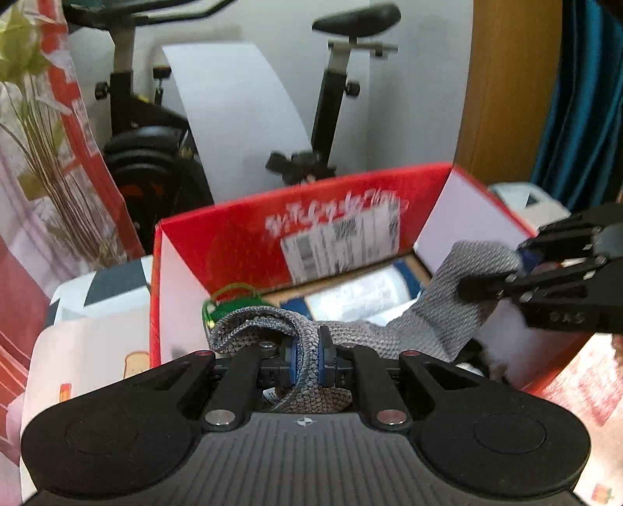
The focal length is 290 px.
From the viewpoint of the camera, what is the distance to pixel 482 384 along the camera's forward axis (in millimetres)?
67

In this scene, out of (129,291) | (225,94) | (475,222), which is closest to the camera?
(475,222)

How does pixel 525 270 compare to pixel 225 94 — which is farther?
pixel 225 94

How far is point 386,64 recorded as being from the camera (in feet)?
2.724

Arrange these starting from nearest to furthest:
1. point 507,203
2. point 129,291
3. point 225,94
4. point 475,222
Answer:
point 475,222 → point 129,291 → point 507,203 → point 225,94

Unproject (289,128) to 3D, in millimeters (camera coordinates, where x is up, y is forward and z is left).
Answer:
(399, 788, 52)

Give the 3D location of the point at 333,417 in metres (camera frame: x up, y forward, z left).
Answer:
(-0.036, 0.062, -0.006)

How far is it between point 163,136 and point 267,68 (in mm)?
380

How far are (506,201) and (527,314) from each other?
0.462 m

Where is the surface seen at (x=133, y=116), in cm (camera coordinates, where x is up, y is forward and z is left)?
(39.8, 60.8, 46.5)

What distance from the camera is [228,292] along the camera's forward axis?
0.301 m

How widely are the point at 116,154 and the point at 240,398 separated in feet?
2.760

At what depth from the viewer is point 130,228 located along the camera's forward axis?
68.7 centimetres

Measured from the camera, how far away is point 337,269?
331mm

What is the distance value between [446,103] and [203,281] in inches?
29.32

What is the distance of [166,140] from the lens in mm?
671

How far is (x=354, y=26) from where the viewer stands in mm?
564

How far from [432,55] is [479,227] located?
0.660 m

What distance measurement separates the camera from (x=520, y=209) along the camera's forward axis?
1.478ft

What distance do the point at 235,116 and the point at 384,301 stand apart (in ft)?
2.168

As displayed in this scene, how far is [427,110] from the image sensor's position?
2.367 ft

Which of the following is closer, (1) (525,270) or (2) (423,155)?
(1) (525,270)

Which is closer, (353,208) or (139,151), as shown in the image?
(353,208)
